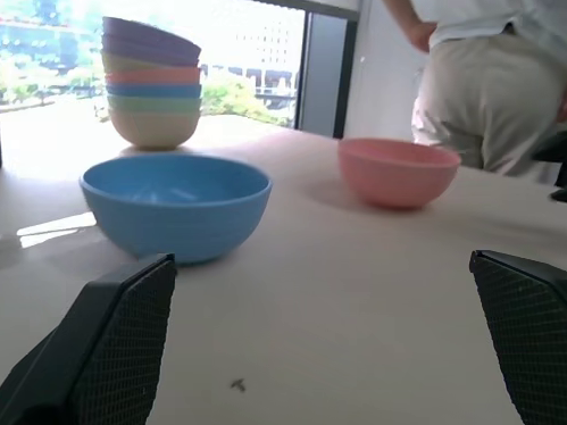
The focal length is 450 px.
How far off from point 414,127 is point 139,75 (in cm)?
69.0

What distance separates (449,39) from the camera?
0.970 metres

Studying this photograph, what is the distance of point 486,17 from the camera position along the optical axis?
36.60 inches

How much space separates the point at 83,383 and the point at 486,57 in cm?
103.7

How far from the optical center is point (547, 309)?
0.246 feet

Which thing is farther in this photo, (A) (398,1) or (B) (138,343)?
(A) (398,1)

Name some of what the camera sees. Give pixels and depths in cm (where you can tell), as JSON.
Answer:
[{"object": "blue bowl", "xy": [177, 202]}, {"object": "person", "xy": [501, 56], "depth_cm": 91.9}]

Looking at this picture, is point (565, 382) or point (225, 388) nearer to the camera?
point (565, 382)

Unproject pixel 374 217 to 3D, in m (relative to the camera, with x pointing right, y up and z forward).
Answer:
(0.092, -0.006, 0.457)

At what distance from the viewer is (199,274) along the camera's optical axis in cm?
30.9

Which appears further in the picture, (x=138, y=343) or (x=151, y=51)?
(x=151, y=51)

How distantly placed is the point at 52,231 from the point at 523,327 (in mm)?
365

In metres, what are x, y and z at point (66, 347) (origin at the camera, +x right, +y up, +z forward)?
(-0.032, -0.020, 0.064)

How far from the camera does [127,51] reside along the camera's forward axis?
0.573 m

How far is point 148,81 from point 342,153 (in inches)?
11.13

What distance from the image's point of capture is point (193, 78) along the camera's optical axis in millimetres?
616

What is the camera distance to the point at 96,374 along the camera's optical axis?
63mm

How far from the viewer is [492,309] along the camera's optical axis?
9.4 cm
